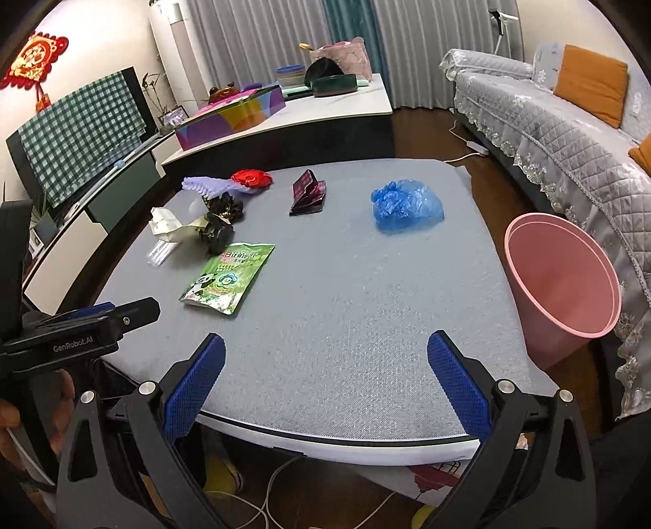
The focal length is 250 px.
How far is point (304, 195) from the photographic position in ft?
1.243

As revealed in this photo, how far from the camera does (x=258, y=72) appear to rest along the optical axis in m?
1.709

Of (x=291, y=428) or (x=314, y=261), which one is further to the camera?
(x=314, y=261)

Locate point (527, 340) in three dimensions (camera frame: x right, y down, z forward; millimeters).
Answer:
(280, 102, 252)

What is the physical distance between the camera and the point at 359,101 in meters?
0.482

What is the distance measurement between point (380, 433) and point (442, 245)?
0.217 metres

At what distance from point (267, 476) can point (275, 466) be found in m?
0.031

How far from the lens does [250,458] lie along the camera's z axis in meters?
0.383

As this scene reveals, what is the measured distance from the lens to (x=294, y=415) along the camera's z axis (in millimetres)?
183

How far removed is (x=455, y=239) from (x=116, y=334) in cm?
34.2

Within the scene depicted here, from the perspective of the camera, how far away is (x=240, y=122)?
46.7 centimetres

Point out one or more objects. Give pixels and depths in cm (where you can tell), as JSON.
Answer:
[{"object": "pink bin", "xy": [566, 285]}, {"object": "green panda pouch", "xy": [228, 277], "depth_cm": 29.1}, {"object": "white-topped counter", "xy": [326, 110], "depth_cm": 46.5}, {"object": "dark red packet", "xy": [308, 193], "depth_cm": 37.7}, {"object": "red wrapper", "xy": [251, 178], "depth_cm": 42.5}, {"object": "grey table", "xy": [366, 326], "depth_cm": 22.9}]

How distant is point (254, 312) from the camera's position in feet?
0.873

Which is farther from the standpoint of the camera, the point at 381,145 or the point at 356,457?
the point at 381,145

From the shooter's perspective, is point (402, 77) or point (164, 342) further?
point (402, 77)

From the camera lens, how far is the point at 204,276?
1.029 ft

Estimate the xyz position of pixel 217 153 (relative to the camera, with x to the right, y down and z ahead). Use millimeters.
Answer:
(-247, -262, 494)

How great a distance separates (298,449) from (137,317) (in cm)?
16.0
